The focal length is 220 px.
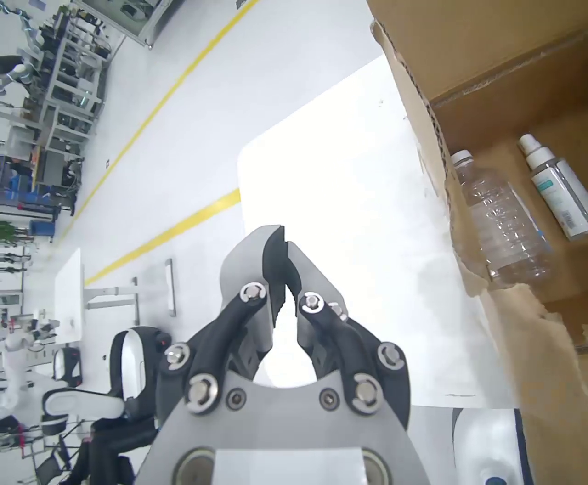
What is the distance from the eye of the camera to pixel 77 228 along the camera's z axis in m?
3.615

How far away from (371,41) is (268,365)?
4.789 ft

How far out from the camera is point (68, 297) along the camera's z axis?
4.676 feet

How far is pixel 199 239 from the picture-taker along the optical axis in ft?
5.434

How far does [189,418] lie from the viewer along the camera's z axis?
5.5 centimetres

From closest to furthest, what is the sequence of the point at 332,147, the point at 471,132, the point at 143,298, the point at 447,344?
the point at 471,132, the point at 447,344, the point at 332,147, the point at 143,298

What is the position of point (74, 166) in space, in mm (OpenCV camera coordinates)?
(-3840, -1415, 3725)

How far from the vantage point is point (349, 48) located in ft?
3.574

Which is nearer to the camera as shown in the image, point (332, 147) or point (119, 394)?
point (332, 147)

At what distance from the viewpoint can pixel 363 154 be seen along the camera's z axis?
1.293ft

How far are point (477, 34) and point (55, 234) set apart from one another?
675.3 cm

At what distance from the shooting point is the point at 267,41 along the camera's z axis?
56.07 inches

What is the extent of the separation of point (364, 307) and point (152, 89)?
317.6 centimetres

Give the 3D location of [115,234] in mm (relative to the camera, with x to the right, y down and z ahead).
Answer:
(-2083, -125, 2585)

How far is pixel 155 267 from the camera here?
198.1cm

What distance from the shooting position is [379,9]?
0.163m

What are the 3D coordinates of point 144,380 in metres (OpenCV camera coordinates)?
(-1.013, 0.959, 1.491)

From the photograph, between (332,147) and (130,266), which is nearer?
(332,147)

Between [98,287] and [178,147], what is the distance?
2273 mm

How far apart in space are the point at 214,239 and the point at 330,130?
1.292 m

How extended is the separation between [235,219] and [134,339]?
1194 millimetres

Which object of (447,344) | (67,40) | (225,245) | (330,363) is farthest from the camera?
(67,40)

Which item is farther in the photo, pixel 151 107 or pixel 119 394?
pixel 151 107
